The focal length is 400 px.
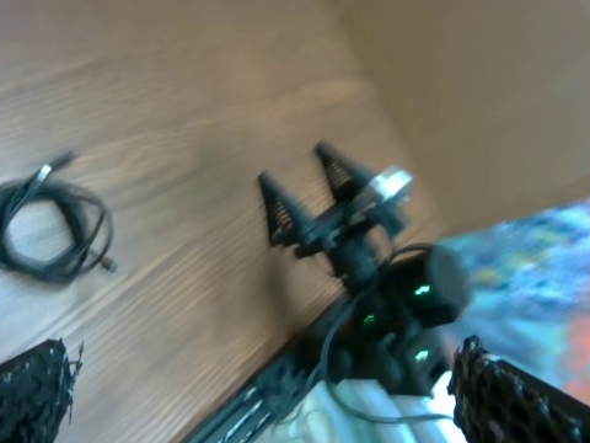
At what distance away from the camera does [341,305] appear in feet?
2.260

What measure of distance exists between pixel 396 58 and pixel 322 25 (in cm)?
18.1

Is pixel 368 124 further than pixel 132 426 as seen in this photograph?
Yes

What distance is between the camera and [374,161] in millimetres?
875

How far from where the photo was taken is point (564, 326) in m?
0.922

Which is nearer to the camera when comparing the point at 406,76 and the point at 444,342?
the point at 444,342

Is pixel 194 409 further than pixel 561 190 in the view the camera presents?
No

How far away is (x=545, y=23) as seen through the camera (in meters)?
0.727

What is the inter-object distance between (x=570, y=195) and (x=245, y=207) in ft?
2.102

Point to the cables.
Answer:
(21, 195)

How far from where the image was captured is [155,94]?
57.7 centimetres

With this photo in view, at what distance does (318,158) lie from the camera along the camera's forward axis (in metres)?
0.498

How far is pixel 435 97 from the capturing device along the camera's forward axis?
89.3cm

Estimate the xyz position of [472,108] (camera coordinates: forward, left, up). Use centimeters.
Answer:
(85.5, -36.7, 23.4)

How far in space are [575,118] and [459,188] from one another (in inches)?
10.00

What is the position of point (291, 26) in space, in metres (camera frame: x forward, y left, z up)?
(0.830, 0.008, 0.405)

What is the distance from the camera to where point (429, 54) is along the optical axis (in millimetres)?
864

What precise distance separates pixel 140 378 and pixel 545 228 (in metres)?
0.833
